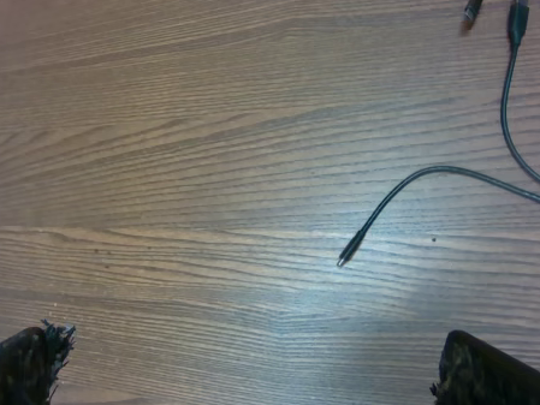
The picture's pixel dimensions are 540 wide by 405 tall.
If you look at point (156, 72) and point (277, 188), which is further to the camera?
point (156, 72)

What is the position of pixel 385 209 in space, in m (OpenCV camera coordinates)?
(0.100, 0.006, 0.345)

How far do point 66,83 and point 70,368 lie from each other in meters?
0.33

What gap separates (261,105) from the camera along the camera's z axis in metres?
0.40

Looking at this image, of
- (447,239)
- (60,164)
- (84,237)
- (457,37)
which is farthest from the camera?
(60,164)

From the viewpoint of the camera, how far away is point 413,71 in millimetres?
363

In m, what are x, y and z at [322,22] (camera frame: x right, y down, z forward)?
(0.053, -0.182, 0.397)

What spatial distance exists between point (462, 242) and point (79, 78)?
0.46 metres

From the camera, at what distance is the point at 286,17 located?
40.9 centimetres

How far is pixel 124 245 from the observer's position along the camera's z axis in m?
0.41

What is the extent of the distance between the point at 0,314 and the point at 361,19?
1.657 ft

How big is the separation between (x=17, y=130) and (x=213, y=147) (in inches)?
10.85

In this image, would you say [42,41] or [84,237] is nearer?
[84,237]

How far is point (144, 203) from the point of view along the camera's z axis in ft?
1.34

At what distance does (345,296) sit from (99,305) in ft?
0.83

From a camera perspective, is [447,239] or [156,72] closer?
[447,239]

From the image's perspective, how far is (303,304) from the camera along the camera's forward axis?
0.35 metres

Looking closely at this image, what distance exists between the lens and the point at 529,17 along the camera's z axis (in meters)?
0.35

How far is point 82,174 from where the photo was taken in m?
0.44

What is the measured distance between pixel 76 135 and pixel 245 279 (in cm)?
27.1

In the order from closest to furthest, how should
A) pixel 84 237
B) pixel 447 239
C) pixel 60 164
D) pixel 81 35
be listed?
pixel 447 239, pixel 84 237, pixel 60 164, pixel 81 35

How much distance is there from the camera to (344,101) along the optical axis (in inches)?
14.74

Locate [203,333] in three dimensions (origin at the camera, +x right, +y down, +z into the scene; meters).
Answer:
(-0.063, 0.124, 0.365)
